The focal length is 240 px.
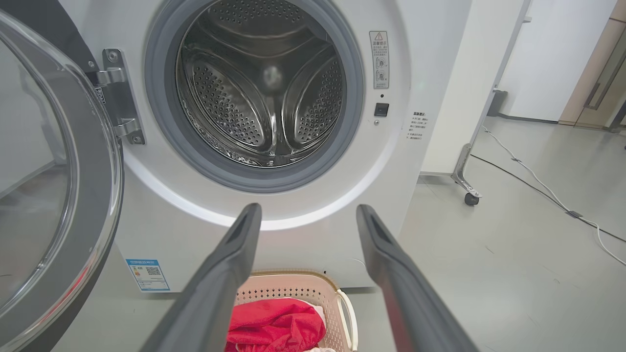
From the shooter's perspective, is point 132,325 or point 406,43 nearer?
point 406,43

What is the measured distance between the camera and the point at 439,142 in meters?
1.088

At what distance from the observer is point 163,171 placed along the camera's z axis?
0.400 metres

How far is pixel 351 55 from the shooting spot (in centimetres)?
32.6

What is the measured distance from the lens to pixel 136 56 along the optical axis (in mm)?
311

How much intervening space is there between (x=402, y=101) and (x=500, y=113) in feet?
9.341

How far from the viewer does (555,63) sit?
7.048 feet

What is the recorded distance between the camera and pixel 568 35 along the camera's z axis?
201.3cm

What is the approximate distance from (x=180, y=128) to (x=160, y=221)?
0.184 metres

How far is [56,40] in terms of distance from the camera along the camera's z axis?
0.780ft

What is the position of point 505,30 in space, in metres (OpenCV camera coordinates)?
(0.696, -0.574, 0.827)

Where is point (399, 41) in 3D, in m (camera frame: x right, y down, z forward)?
(0.115, -0.197, 0.316)

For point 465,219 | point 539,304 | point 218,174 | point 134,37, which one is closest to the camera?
point 134,37

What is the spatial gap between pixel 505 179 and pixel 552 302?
797 mm

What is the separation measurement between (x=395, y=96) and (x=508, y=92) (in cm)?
280.9

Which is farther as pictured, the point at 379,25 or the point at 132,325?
the point at 132,325

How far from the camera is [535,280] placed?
27.36 inches

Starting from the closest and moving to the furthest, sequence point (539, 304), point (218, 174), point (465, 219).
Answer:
point (218, 174), point (539, 304), point (465, 219)

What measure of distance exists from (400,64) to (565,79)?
3181mm

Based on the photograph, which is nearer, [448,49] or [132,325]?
[448,49]

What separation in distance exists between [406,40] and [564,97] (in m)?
3.283

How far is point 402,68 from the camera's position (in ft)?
1.098

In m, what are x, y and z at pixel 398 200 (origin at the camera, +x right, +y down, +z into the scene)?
(0.161, 0.023, 0.453)
